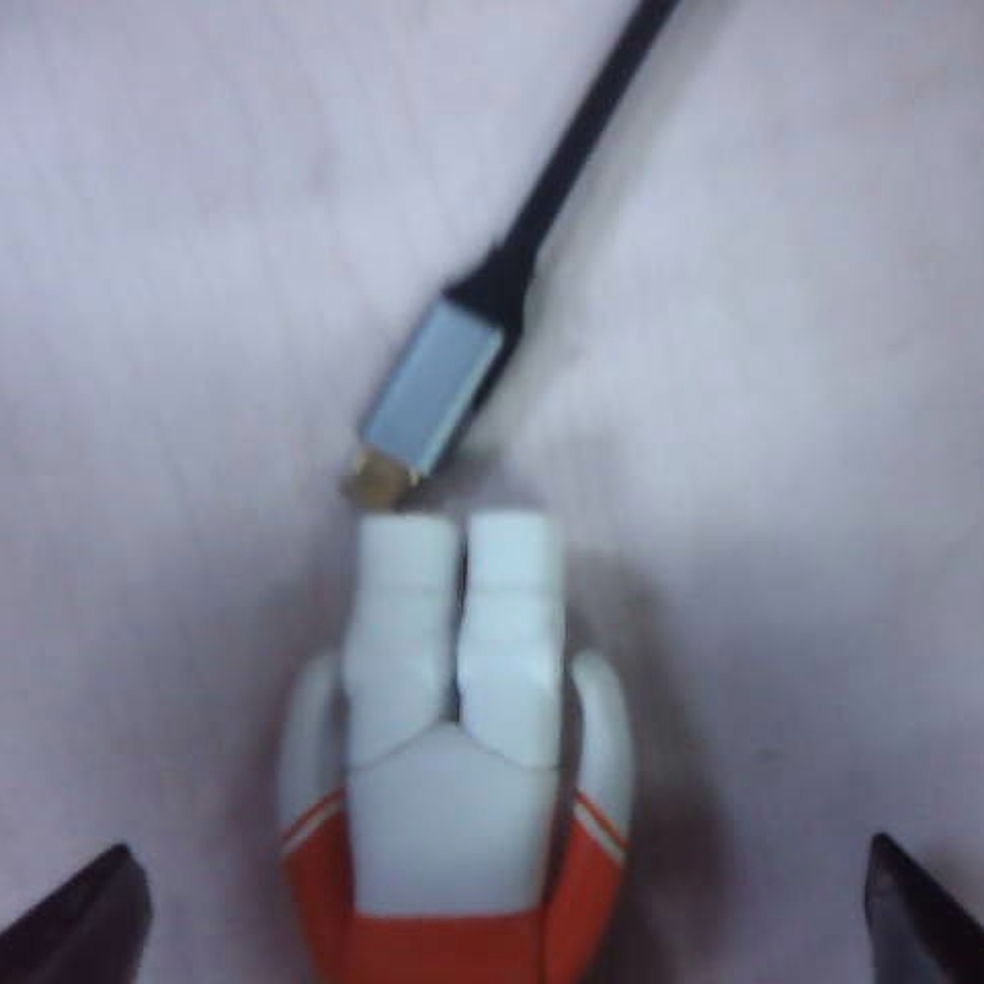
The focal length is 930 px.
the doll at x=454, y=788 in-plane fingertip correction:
Left by 0.6 centimetres / up by 0.4 centimetres.
